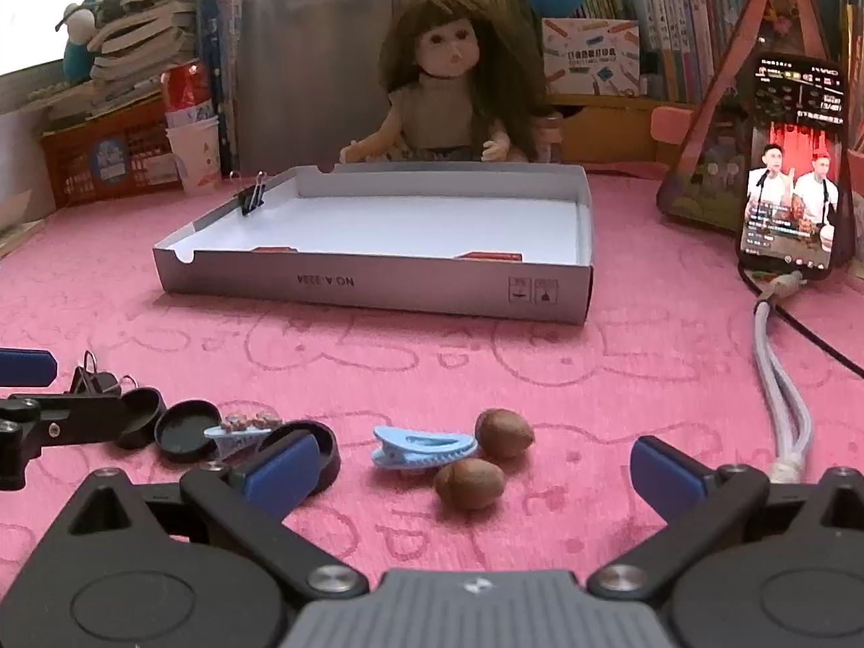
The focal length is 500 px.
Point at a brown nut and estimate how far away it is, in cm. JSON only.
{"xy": [472, 483], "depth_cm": 15.8}
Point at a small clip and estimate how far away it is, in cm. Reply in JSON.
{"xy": [405, 450], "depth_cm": 17.3}
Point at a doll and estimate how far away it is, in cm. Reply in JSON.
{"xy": [460, 81], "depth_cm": 47.7}
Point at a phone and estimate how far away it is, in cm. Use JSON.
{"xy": [796, 156], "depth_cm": 29.2}
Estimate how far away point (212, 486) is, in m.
0.077
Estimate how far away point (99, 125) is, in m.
0.568
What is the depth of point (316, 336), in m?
0.263
